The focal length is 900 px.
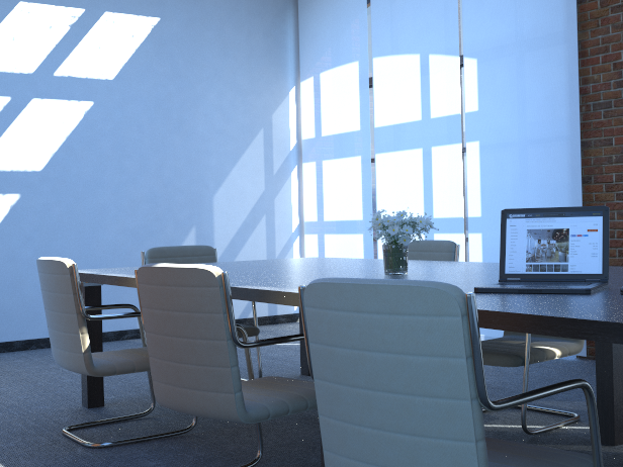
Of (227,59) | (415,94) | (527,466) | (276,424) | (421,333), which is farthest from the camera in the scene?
(227,59)

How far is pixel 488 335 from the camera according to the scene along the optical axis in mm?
7229

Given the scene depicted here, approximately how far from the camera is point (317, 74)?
9.24 meters

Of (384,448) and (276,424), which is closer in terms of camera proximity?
(384,448)

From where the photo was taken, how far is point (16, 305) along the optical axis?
8036mm

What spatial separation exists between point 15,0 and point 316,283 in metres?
6.70

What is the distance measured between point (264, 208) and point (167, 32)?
2.02 metres

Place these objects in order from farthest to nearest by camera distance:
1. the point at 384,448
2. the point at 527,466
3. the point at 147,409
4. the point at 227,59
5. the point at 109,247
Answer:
1. the point at 227,59
2. the point at 109,247
3. the point at 147,409
4. the point at 527,466
5. the point at 384,448

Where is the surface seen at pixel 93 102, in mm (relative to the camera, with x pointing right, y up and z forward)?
(-2009, 1213, 8413)

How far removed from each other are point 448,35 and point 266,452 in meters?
4.50

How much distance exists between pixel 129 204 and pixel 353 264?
395 cm

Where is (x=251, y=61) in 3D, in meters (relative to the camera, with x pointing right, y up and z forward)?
(-0.62, 1.79, 9.31)

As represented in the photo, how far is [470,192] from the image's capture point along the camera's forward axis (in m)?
7.35

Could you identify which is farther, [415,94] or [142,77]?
[142,77]

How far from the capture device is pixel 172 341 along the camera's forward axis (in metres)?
3.36

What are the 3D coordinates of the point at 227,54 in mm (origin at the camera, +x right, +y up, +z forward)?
(-855, 1827, 9155)

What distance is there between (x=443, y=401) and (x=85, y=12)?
7.19 metres

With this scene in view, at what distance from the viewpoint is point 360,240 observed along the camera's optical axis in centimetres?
868

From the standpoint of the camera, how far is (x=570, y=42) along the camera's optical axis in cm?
641

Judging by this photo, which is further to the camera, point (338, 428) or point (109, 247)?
point (109, 247)

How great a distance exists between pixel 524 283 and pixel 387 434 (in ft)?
3.62

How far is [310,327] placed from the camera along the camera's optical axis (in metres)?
2.31

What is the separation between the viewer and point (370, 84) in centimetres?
929
